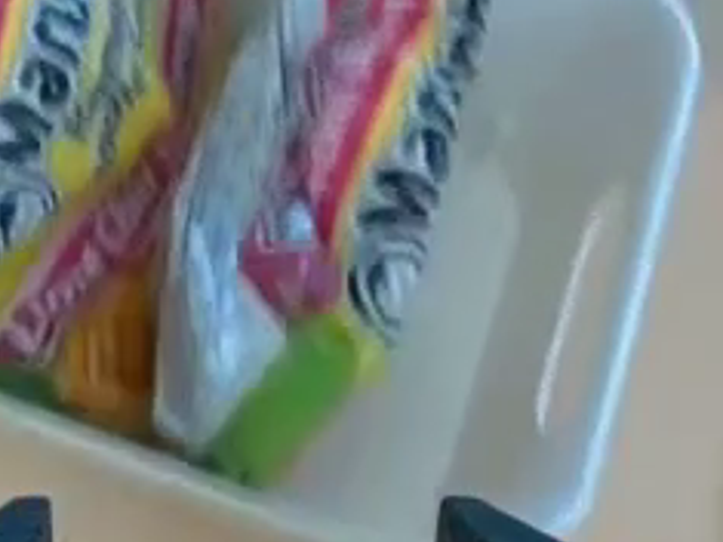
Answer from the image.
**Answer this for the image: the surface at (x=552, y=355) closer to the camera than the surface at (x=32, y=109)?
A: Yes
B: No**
B

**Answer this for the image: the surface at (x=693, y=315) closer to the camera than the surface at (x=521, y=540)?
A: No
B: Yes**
A

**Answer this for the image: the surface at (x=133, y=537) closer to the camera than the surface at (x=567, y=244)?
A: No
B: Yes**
B

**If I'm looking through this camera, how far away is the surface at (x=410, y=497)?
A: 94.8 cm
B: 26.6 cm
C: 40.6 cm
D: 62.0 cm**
B

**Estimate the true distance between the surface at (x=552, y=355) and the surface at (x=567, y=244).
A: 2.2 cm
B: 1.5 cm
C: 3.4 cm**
C

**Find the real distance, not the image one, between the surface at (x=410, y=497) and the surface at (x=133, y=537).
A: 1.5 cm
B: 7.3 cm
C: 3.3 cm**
B

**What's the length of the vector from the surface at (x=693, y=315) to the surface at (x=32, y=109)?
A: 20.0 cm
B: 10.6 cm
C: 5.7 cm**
A

